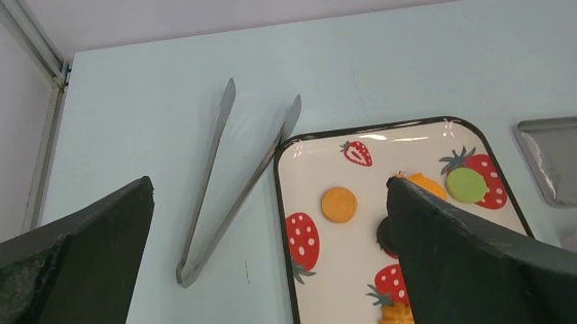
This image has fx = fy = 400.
(1) If I nudge the orange cookie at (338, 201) horizontally to decrease its separation from the gripper, does it move right or left?
Solution: Left
(2) If the gripper must move toward the green disc, should it shift left or right in the camera image?
Solution: Right
(3) Moving the orange cookie only sideways to close the gap with the green disc, does it go right or left?
Solution: Right
